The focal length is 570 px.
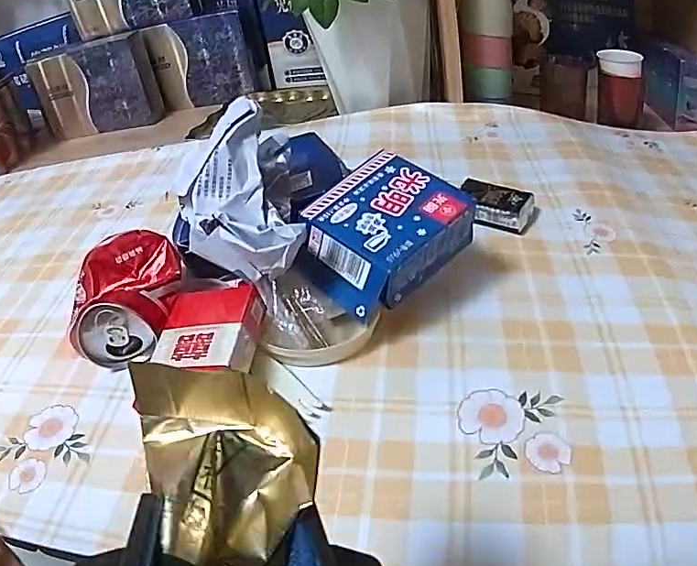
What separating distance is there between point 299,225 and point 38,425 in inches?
8.24

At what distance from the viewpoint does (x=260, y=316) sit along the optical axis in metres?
0.34

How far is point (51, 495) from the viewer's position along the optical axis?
269 mm

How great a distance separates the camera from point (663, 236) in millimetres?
445

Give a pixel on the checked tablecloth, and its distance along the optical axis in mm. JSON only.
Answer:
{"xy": [592, 336], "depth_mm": 350}

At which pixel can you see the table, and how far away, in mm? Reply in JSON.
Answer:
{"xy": [347, 442], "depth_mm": 294}

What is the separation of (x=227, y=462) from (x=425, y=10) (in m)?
0.69

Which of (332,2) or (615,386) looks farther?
(332,2)

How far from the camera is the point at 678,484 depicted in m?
0.25

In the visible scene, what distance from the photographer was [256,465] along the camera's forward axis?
105 mm

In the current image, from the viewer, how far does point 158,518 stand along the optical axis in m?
0.09

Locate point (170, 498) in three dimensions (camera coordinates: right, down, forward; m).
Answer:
(-0.034, 0.042, 0.100)

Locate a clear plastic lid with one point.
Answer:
[317, 331]

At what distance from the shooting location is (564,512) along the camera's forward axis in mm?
249

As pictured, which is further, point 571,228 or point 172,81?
point 172,81

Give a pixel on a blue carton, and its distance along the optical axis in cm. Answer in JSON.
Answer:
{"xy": [395, 235], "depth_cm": 33.6}

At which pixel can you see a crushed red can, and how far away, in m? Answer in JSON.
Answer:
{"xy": [125, 299], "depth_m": 0.328}

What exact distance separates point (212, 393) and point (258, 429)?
0.044ft

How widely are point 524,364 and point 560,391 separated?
30mm

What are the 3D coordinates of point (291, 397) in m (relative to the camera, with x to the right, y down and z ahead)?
(-0.032, 0.066, 0.322)

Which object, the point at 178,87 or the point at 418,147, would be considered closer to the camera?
the point at 418,147

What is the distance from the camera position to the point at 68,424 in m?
0.31

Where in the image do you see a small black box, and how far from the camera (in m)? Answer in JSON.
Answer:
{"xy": [500, 203], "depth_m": 0.459}
